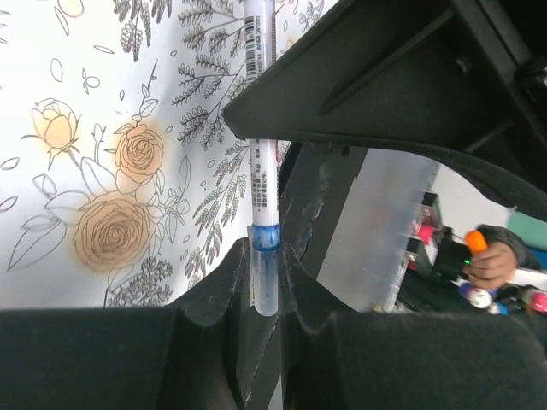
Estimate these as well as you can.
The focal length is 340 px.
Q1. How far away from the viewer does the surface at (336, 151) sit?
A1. About 332 millimetres

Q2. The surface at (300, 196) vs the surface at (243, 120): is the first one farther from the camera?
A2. Yes

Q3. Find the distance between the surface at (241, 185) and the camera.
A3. About 231 millimetres

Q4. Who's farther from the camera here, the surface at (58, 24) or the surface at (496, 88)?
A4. The surface at (58, 24)

